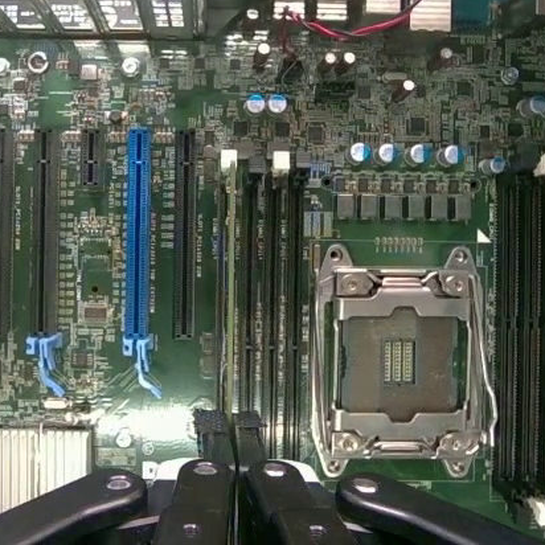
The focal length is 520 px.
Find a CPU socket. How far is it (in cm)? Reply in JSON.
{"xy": [398, 369], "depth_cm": 23.2}
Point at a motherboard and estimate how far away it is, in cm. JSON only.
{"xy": [319, 234], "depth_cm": 23.5}
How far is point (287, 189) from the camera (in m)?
0.232
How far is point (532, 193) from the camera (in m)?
0.232
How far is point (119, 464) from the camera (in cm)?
23.3
